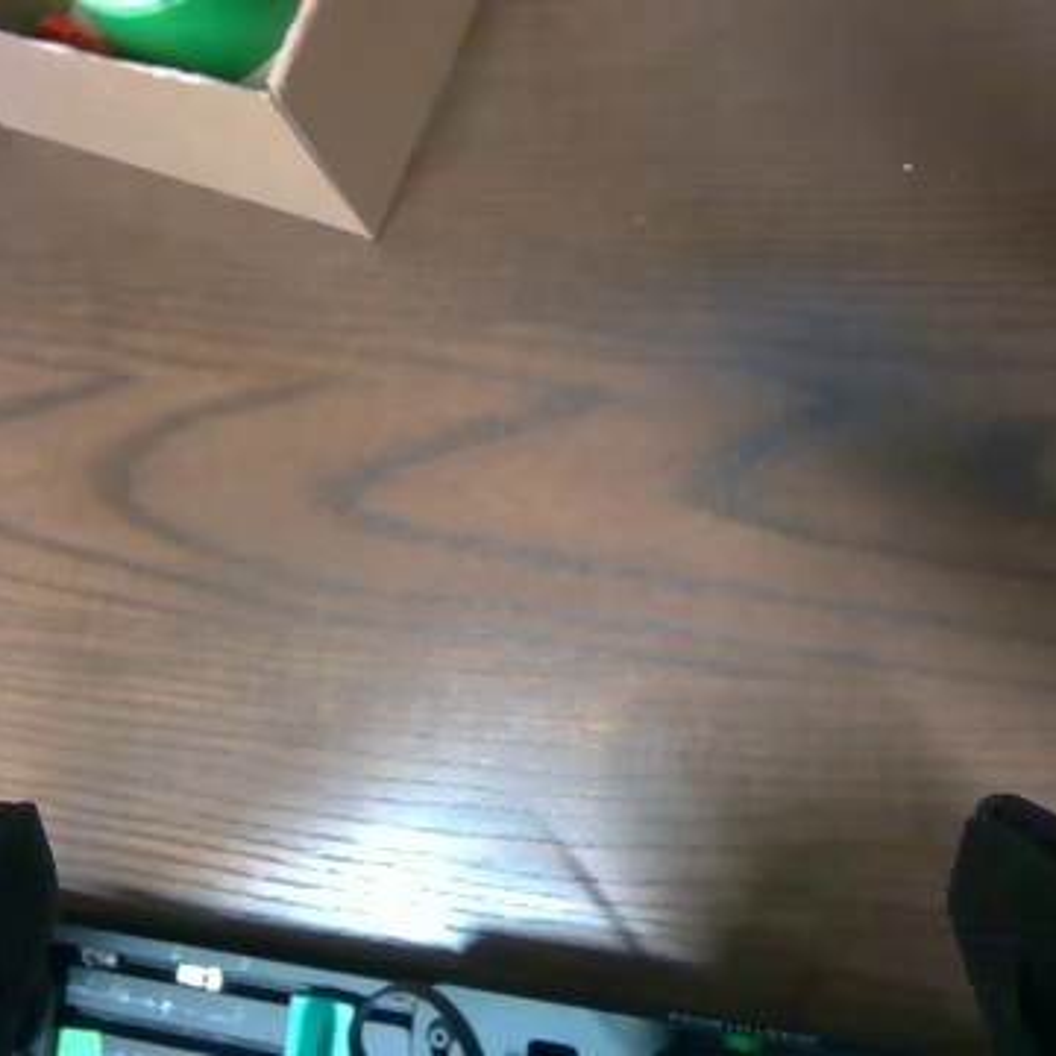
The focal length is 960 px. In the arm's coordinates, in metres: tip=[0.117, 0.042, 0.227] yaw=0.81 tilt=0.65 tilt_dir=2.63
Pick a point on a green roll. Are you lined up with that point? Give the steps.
Green roll: pixel (215, 45)
Spot straight below the gripper: (629, 761)
Gap right in the image ≈ -0.152 m
Gap up in the image ≈ 0.270 m
Image right, in the arm's axes = (cos(yaw), sin(yaw)) = (cos(0.81), sin(0.81)) = (0.689, 0.724)
Image up, in the arm's axes = (-sin(yaw), cos(yaw)) = (-0.724, 0.689)
Move = gap right × image right + gap up × image up = -0.152 × (0.689, 0.724) + 0.270 × (-0.724, 0.689) = (-0.300, 0.076) m
Target = tip + move = (0.117, 0.042) + (-0.300, 0.076) = (-0.183, 0.118) m
Length of the move = √((-0.300)² + 0.076²) = 0.309 m
Lined up (within 0.02 m)? 0.309 ≥ 0.02, so no
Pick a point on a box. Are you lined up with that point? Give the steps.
Box: pixel (300, 145)
Spot straight below the gripper: (629, 761)
Gap right in the image ≈ -0.098 m
Gap up in the image ≈ 0.197 m
Image right, in the arm's axes = (cos(yaw), sin(yaw)) = (cos(0.81), sin(0.81)) = (0.689, 0.724)
Image up, in the arm's axes = (-sin(yaw), cos(yaw)) = (-0.724, 0.689)
Move = gap right × image right + gap up × image up = -0.098 × (0.689, 0.724) + 0.197 × (-0.724, 0.689) = (-0.210, 0.065) m
Target = tip + move = (0.117, 0.042) + (-0.210, 0.065) = (-0.093, 0.107) m
Length of the move = √((-0.210)² + 0.065²) = 0.220 m
Lined up (within 0.02 m)? 0.220 ≥ 0.02, so no
